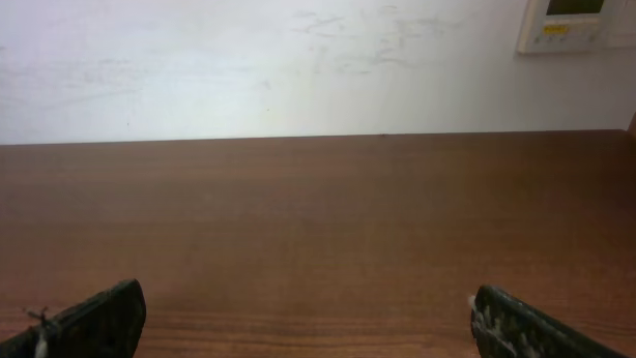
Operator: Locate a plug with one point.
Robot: not found
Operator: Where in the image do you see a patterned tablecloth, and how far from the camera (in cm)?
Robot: can't see any patterned tablecloth
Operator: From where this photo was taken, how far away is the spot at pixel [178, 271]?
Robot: roughly 33.8 centimetres
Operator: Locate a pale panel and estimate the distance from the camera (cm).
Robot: [578, 17], 52.2 centimetres
